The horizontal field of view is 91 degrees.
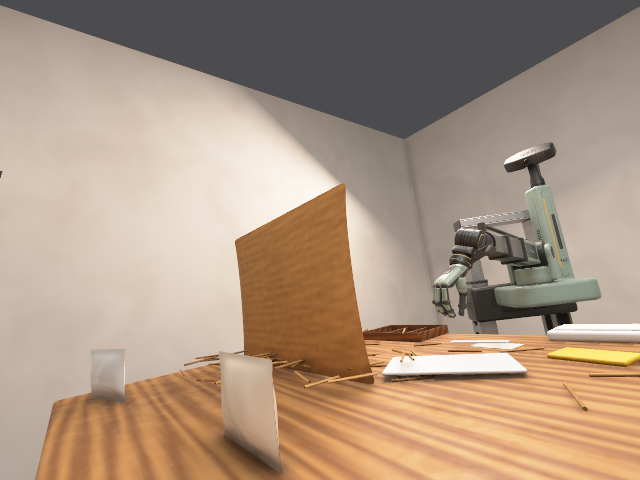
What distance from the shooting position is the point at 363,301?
270.0 centimetres

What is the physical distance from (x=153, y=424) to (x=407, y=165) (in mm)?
3441

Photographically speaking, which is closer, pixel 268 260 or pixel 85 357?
pixel 268 260

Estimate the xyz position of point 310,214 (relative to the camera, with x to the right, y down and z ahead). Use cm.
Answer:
(-2.7, -7.2, 88.3)

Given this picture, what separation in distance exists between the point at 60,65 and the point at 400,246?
112.11 inches

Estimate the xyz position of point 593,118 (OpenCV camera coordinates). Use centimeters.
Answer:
(201.7, -89.6, 231.9)

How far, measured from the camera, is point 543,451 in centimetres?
37.7

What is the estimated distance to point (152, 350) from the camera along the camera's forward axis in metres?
1.681

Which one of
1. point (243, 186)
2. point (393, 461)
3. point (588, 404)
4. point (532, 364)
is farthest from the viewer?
point (243, 186)

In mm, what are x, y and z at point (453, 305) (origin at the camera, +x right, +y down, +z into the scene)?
(1340, 658, 3158)

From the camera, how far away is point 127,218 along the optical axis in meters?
1.742

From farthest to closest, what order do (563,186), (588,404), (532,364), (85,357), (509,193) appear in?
(509,193) > (563,186) > (85,357) > (532,364) > (588,404)

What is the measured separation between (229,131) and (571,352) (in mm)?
2218

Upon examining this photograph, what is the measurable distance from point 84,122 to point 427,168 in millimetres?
2975

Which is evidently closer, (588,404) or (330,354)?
(588,404)

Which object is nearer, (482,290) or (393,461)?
(393,461)

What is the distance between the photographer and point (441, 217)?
128.67 inches

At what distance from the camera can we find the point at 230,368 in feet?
1.654

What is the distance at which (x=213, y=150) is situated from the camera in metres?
2.147

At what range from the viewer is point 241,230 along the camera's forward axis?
7.042ft

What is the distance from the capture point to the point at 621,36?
7.231 ft

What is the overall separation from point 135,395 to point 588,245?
2.931 m

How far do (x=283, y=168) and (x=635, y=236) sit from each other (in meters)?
2.518
